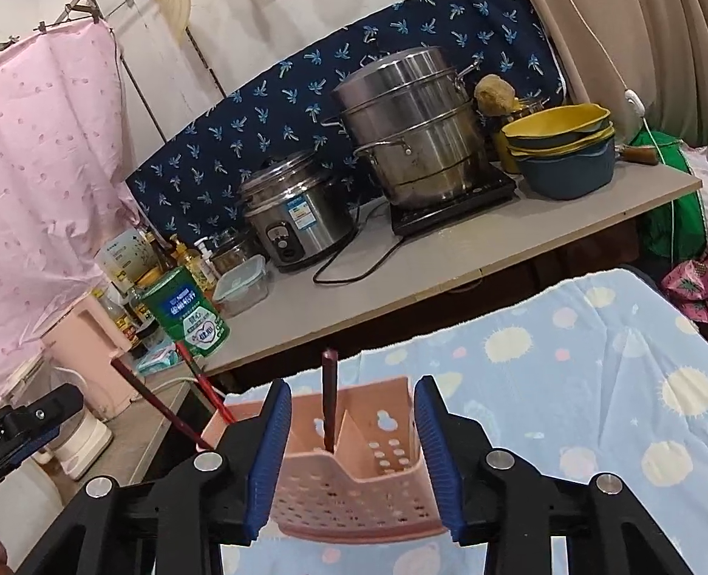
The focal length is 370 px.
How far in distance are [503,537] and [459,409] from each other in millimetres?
351

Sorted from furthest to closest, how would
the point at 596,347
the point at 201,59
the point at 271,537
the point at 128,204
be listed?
the point at 128,204
the point at 201,59
the point at 596,347
the point at 271,537

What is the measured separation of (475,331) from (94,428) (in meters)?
0.724

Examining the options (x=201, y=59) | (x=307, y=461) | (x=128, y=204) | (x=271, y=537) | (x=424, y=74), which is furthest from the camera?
(x=128, y=204)

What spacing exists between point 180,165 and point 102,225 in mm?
329

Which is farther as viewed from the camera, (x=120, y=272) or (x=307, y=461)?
(x=120, y=272)

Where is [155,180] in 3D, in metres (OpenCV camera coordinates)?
(-0.686, -0.373, 1.136)

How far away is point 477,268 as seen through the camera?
57.6cm

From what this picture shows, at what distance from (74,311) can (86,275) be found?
15.99 inches

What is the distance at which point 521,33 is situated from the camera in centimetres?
76.8

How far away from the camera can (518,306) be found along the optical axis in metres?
0.493

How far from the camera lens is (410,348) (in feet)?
1.707

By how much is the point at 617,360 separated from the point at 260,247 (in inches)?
39.40

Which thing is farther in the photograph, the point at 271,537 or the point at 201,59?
the point at 201,59

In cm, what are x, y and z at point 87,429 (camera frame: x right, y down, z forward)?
(-52.5, 27.6, 56.6)

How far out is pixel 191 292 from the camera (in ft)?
2.425

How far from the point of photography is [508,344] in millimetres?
435

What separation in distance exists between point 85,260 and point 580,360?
4.100 ft

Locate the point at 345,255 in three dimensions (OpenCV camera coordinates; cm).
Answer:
(-2.1, -7.6, 88.4)

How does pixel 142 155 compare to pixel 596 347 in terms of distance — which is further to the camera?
pixel 142 155

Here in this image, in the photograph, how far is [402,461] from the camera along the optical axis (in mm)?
311

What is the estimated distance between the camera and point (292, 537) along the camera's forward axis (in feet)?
1.053

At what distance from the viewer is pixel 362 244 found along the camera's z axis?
2.930 ft
